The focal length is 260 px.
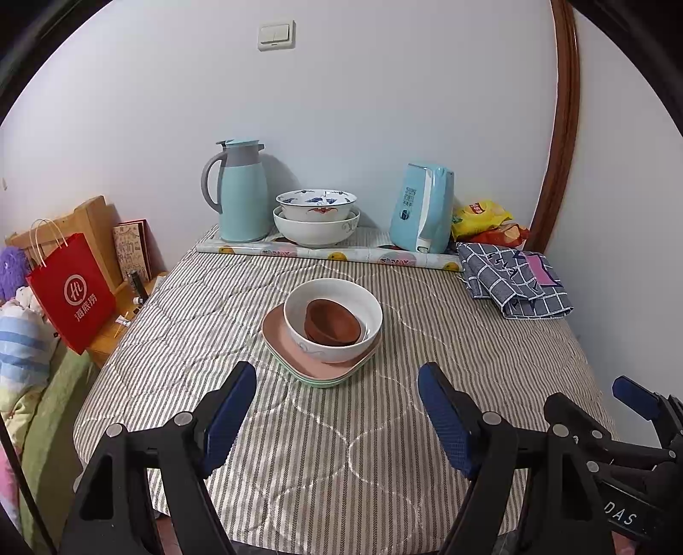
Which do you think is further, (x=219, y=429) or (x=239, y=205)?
(x=239, y=205)

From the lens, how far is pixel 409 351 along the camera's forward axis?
0.370m

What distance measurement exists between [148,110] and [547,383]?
3.678ft

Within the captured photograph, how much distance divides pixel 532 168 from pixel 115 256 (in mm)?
1399

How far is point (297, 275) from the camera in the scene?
50.0 cm

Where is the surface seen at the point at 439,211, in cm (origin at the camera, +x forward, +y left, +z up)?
(45.3, -19.3, 16.2)

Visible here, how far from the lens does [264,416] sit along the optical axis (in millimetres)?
279

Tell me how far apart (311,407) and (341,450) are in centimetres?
6.5

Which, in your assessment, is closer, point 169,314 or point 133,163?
point 169,314

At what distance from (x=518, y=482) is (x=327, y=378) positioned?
28.4cm

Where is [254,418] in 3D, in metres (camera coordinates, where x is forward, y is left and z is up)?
(0.276, 0.098, -0.143)

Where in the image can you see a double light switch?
(276, 35)

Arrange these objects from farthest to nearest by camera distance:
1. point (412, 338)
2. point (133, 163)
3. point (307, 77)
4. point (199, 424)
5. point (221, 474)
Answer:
point (133, 163) > point (307, 77) > point (412, 338) > point (221, 474) > point (199, 424)

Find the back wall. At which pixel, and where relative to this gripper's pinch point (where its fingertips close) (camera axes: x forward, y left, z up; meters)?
(384,106), offset (0.370, -0.112, 0.489)

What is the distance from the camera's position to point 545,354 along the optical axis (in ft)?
1.179

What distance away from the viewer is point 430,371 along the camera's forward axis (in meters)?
0.106

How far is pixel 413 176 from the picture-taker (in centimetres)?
50.6

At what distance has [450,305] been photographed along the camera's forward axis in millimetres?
452

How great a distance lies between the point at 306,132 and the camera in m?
0.546
